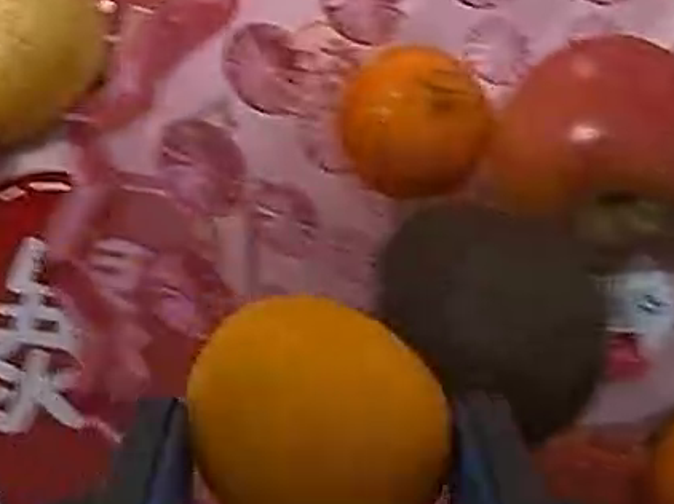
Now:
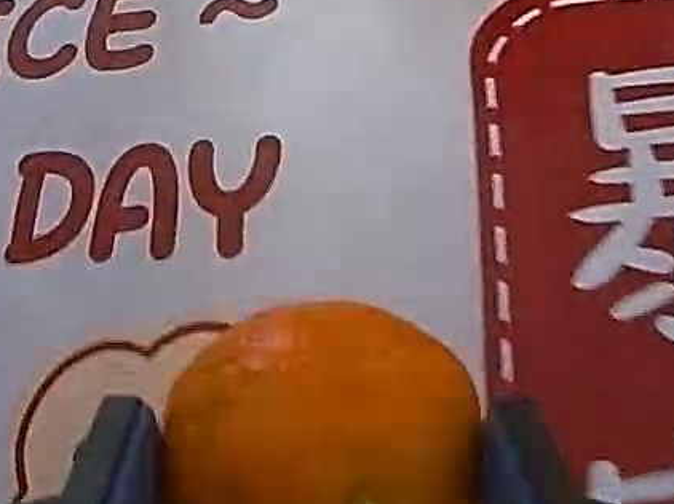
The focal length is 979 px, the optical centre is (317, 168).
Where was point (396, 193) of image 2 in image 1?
out of view
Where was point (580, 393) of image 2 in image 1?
out of view
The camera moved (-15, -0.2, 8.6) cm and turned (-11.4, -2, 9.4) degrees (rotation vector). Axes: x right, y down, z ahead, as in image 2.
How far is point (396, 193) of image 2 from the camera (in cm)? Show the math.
Same point in image 1: out of view, so can't triangulate
Estimated depth ≈ 22.4 cm
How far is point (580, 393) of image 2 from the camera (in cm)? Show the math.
Same point in image 1: out of view, so can't triangulate
Estimated depth ≈ 19.2 cm
